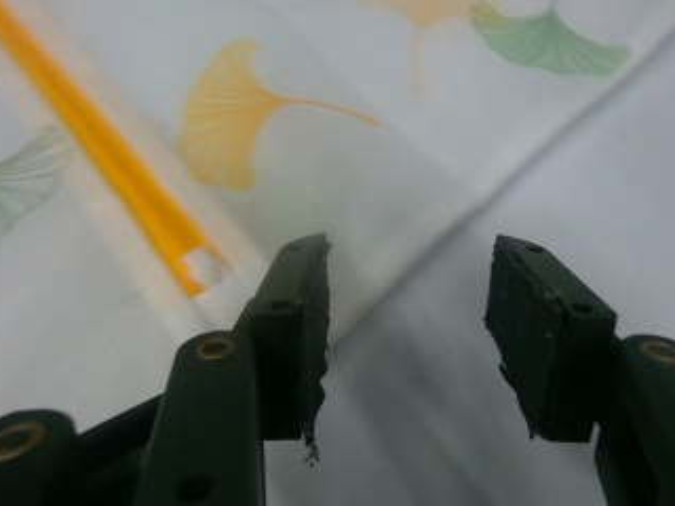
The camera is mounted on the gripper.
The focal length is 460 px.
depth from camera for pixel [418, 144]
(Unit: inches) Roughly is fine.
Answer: 6in
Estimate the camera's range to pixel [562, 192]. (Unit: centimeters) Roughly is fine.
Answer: 15cm
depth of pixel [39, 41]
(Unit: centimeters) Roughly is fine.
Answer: 18cm
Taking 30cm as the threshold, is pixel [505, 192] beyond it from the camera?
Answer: nope
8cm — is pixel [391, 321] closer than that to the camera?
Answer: nope
